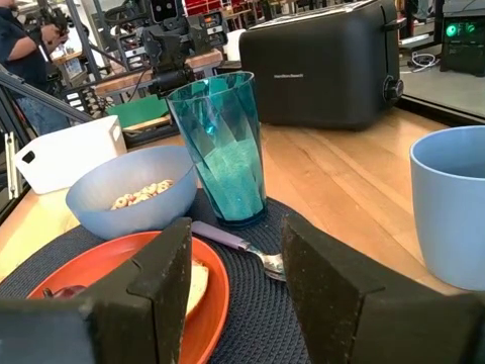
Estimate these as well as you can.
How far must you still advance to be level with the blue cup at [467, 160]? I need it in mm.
126 mm
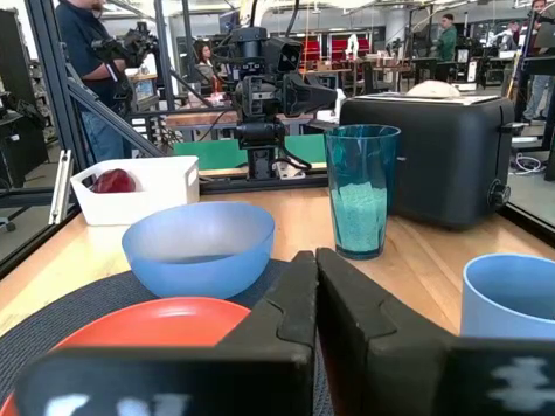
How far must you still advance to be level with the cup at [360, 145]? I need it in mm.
320 mm
